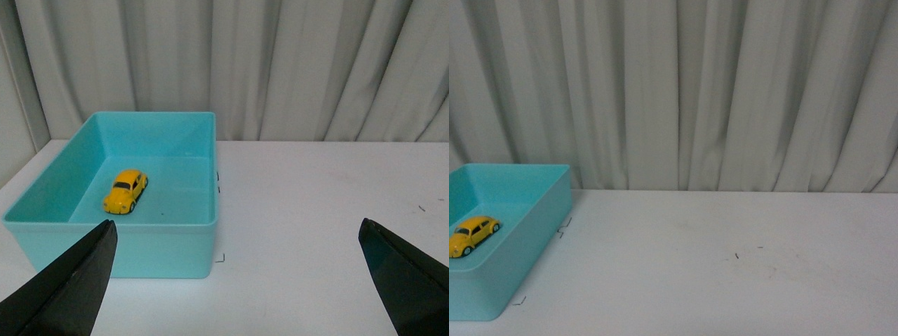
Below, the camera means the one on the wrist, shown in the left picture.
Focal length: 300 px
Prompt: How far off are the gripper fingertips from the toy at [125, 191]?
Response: 16 in

